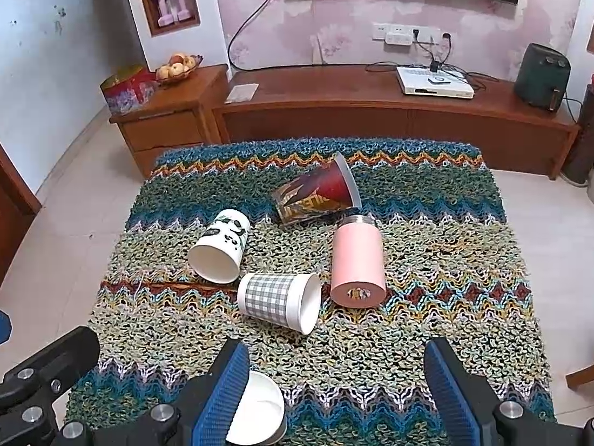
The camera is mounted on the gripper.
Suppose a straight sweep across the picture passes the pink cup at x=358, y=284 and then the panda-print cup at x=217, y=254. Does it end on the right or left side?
left
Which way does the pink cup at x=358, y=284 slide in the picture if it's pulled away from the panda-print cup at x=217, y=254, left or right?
right
